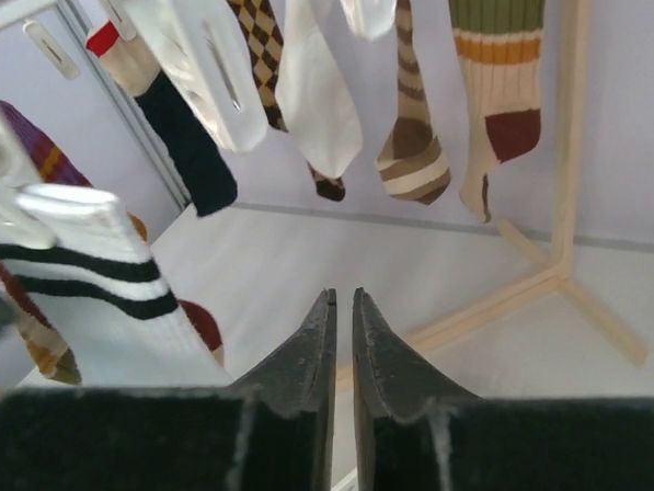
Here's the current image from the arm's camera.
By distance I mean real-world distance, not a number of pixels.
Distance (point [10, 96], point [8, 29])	0.100 metres.
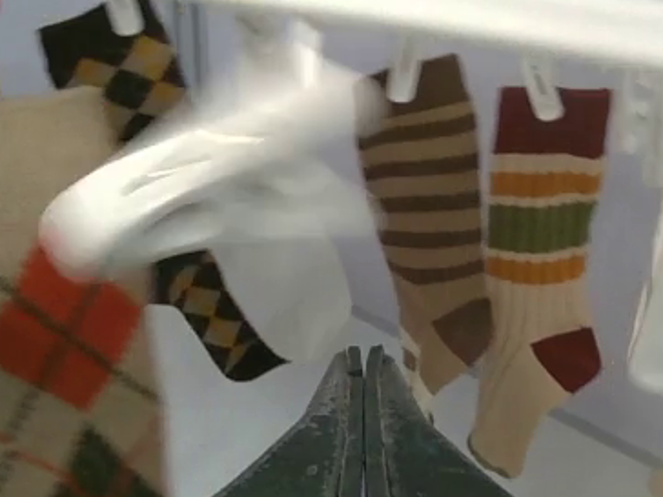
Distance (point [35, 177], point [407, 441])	0.128 metres.
